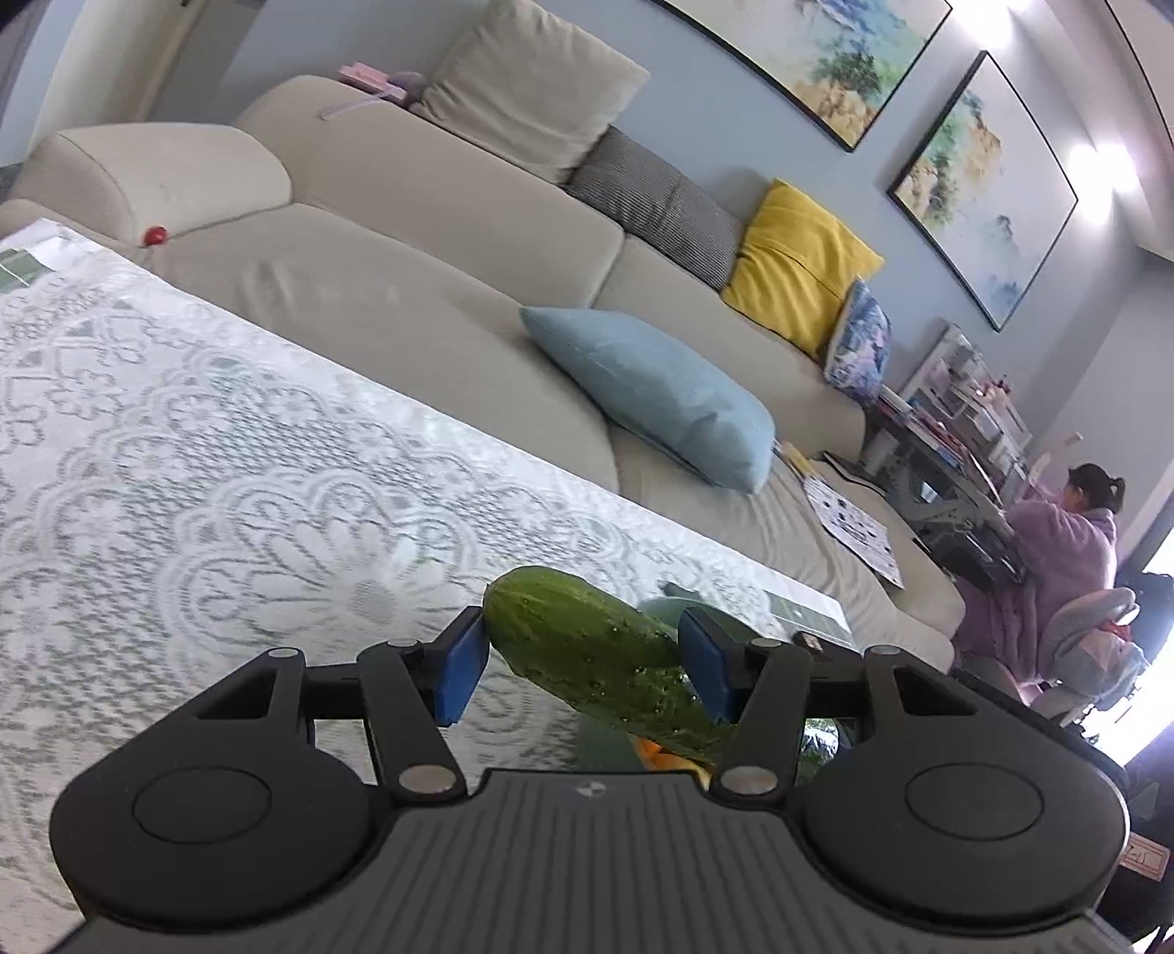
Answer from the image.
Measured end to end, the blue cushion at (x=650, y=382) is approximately 451 mm.
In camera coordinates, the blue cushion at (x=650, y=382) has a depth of 803 mm.
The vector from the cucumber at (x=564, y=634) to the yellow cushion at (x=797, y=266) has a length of 1479 mm.
